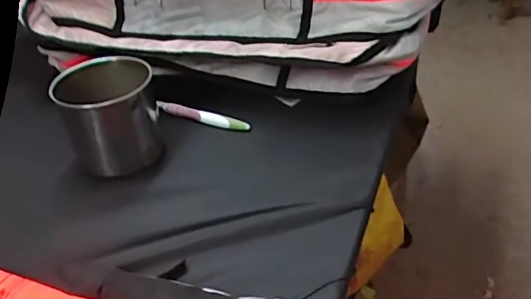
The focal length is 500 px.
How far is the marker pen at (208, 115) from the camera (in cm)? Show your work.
Edges: (156, 103), (250, 129)
True size parallel to the image plane ≈ 11.8 cm
Size in the image = √((250 − 156)² + (129 − 103)²) = 98 px
Depth = focal length × true size ÷ size in the image = 500 × 11.8 ÷ 98 = 60.2 cm
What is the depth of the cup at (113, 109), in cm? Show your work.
Edges: (107, 56), (107, 177)
True size parallel to the image plane ≈ 13.2 cm
Size in the image = 177 − 56 = 121 px
Depth = focal length × true size ÷ size in the image = 500 × 13.2 ÷ 121 = 54.5 cm
